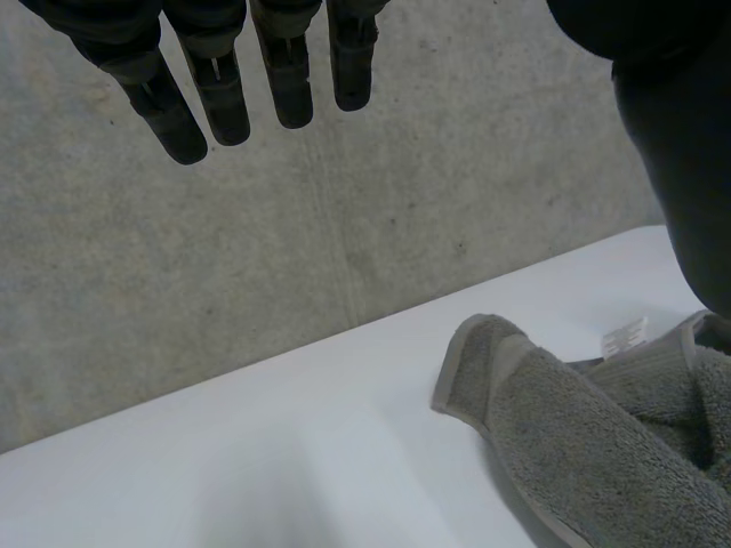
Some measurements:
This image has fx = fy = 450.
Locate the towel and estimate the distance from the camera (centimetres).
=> (594, 434), 29.6 centimetres
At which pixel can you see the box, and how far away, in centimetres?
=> I can't see the box here.
